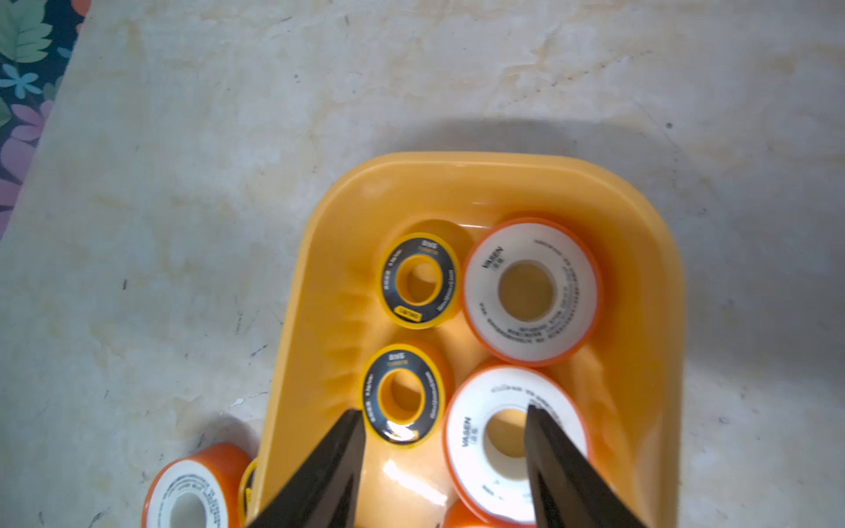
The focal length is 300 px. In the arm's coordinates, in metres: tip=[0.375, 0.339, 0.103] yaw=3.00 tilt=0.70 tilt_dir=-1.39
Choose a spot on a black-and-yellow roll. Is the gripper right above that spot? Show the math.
Black-and-yellow roll: at (420, 268)
Going straight down, the gripper lands at: (464, 386)
Offset right in the image ≈ -0.028 m
Offset up in the image ≈ 0.061 m
Image right, in the arm's axes = (cos(yaw), sin(yaw)) = (cos(3.00), sin(3.00)) = (-0.990, 0.141)
Image up, in the arm's axes = (-sin(yaw), cos(yaw)) = (-0.141, -0.990)
Move = offset right × image right + offset up × image up = -0.028 × (-0.990, 0.141) + 0.061 × (-0.141, -0.990) = (0.019, -0.064) m
Goal = tip + move = (0.375, 0.339) + (0.019, -0.064) = (0.394, 0.275) m
Distance to move = √(0.019² + (-0.064)²) = 0.067 m
Lined up (within 0.02 m)? 0.067 ≥ 0.02, so no
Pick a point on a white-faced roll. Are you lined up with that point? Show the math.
White-faced roll: at (532, 323)
Going straight down, the gripper lands at: (464, 386)
Offset right in the image ≈ 0.036 m
Offset up in the image ≈ 0.030 m
Image right, in the arm's axes = (cos(yaw), sin(yaw)) = (cos(3.00), sin(3.00)) = (-0.990, 0.141)
Image up, in the arm's axes = (-sin(yaw), cos(yaw)) = (-0.141, -0.990)
Move = offset right × image right + offset up × image up = 0.036 × (-0.990, 0.141) + 0.030 × (-0.141, -0.990) = (-0.040, -0.025) m
Goal = tip + move = (0.375, 0.339) + (-0.040, -0.025) = (0.335, 0.314) m
Distance to move = √((-0.040)² + (-0.025)²) = 0.047 m
Lined up (within 0.02 m)? 0.047 ≥ 0.02, so no
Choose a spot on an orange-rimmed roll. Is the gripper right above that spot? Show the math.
Orange-rimmed roll: at (192, 496)
Going straight down, the gripper lands at: (464, 386)
Offset right in the image ≈ -0.179 m
Offset up in the image ≈ -0.075 m
Image right, in the arm's axes = (cos(yaw), sin(yaw)) = (cos(3.00), sin(3.00)) = (-0.990, 0.141)
Image up, in the arm's axes = (-sin(yaw), cos(yaw)) = (-0.141, -0.990)
Move = offset right × image right + offset up × image up = -0.179 × (-0.990, 0.141) + (-0.075) × (-0.141, -0.990) = (0.188, 0.049) m
Goal = tip + move = (0.375, 0.339) + (0.188, 0.049) = (0.563, 0.388) m
Distance to move = √(0.188² + 0.049²) = 0.194 m
Lined up (within 0.02 m)? 0.194 ≥ 0.02, so no
